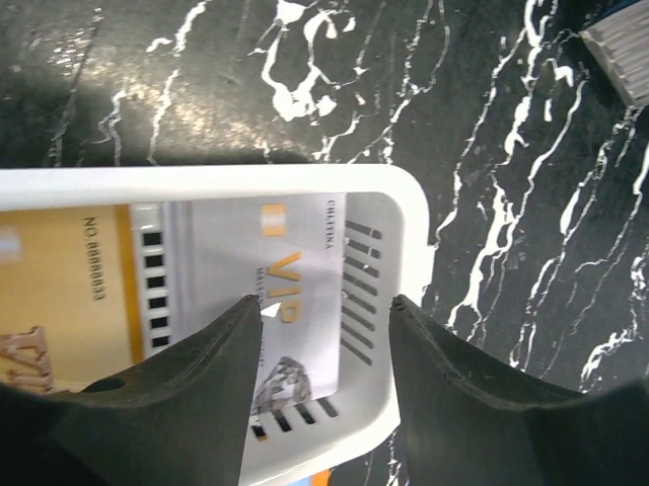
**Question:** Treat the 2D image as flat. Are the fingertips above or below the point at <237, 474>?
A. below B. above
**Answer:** B

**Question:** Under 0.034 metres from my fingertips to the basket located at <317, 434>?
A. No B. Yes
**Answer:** A

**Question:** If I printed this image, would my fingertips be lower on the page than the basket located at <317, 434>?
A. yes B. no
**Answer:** B

